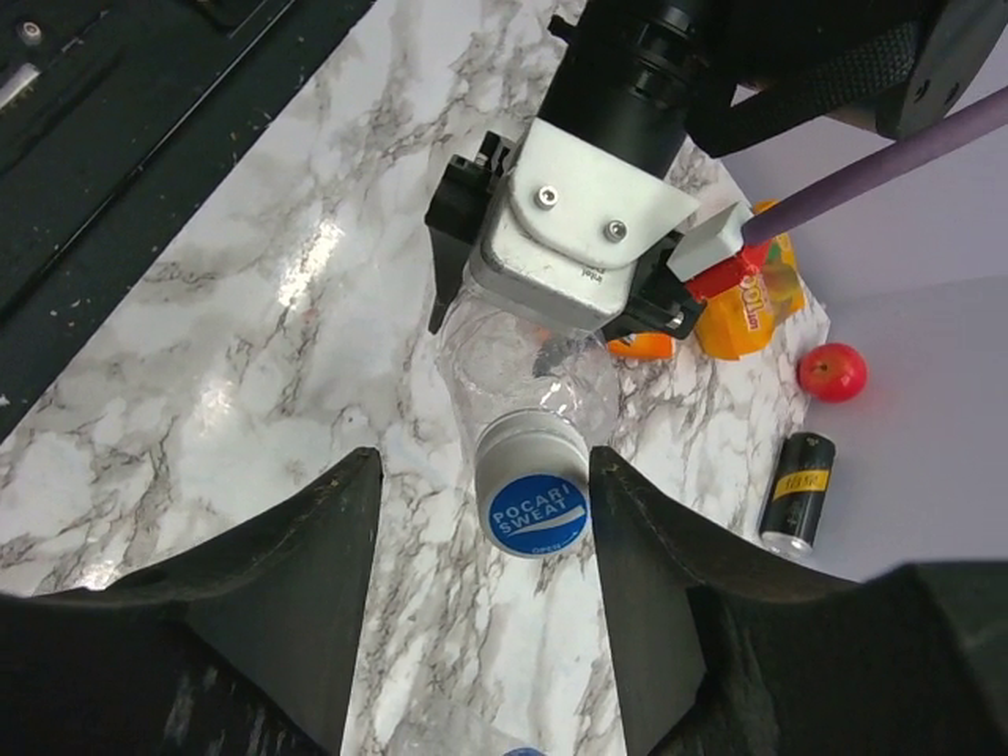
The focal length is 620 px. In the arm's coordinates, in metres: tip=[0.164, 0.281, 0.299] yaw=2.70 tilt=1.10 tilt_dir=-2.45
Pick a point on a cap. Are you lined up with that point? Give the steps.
Cap: pixel (529, 455)
Spot straight below the gripper: (483, 463)
Gap right in the picture ≈ 0.007 m
Gap up in the picture ≈ 0.002 m
Picture right, in the arm's axes = (cos(yaw), sin(yaw)) = (cos(2.70), sin(2.70)) = (-0.904, 0.427)
Picture up, in the arm's axes = (-sin(yaw), cos(yaw)) = (-0.427, -0.904)
Move = gap right × picture right + gap up × picture up = 0.007 × (-0.904, 0.427) + 0.002 × (-0.427, -0.904) = (-0.007, 0.001) m
Goal = tip + move = (0.164, 0.281) + (-0.007, 0.001) = (0.157, 0.282) m
Length of the move = √((-0.007)² + 0.001²) = 0.007 m
Lined up (within 0.02 m)? 0.007 < 0.02, so yes
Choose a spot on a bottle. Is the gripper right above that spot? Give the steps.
Bottle: pixel (533, 389)
Spot straight below the gripper: (483, 463)
Gap right in the picture ≈ 0.033 m
Gap up in the picture ≈ 0.020 m
Picture right, in the arm's axes = (cos(yaw), sin(yaw)) = (cos(2.70), sin(2.70)) = (-0.904, 0.427)
Picture up, in the arm's axes = (-sin(yaw), cos(yaw)) = (-0.427, -0.904)
Move = gap right × picture right + gap up × picture up = 0.033 × (-0.904, 0.427) + 0.020 × (-0.427, -0.904) = (-0.038, -0.004) m
Goal = tip + move = (0.164, 0.281) + (-0.038, -0.004) = (0.126, 0.277) m
Length of the move = √((-0.038)² + (-0.004)²) = 0.038 m
Lined up (within 0.02 m)? 0.038 ≥ 0.02, so no
